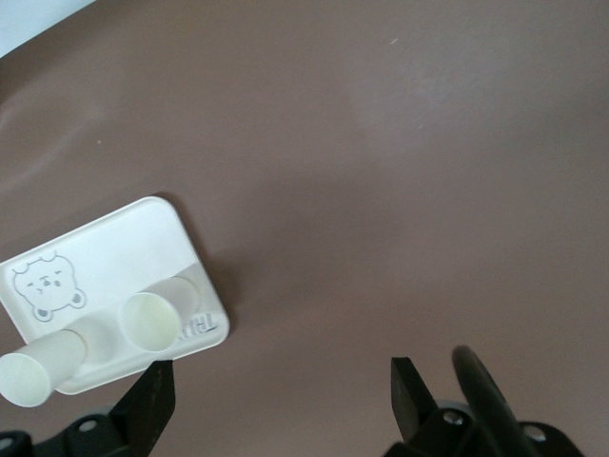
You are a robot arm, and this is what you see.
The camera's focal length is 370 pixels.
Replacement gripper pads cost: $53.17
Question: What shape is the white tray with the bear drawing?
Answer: A rectangle with rounded corners

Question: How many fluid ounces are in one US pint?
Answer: 16 US fluid ounces

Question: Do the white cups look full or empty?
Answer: The white cups look empty.

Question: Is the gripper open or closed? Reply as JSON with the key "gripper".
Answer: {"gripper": "open"}

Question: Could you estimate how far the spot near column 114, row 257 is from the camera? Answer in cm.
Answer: 50.5 centimeters

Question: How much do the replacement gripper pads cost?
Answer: $53.17

